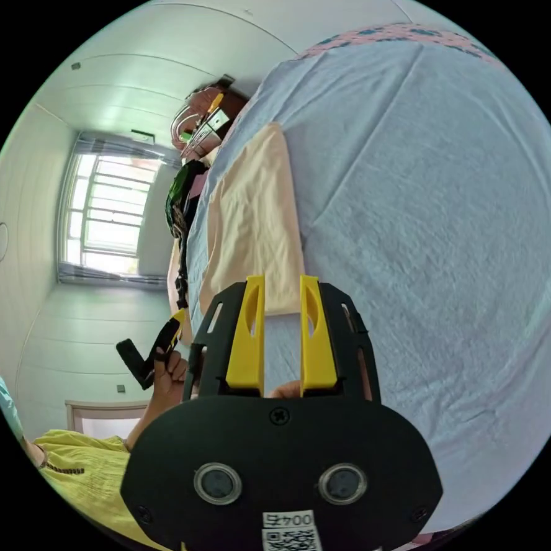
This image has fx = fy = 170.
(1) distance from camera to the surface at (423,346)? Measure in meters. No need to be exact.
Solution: 0.10 meters
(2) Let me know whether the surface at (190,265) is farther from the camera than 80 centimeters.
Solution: nope
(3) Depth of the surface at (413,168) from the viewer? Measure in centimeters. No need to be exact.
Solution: 11 centimeters
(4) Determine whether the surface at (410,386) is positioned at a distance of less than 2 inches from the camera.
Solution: nope
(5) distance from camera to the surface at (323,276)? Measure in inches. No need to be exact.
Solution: 7 inches
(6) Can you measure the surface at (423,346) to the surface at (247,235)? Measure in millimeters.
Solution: 275 millimeters
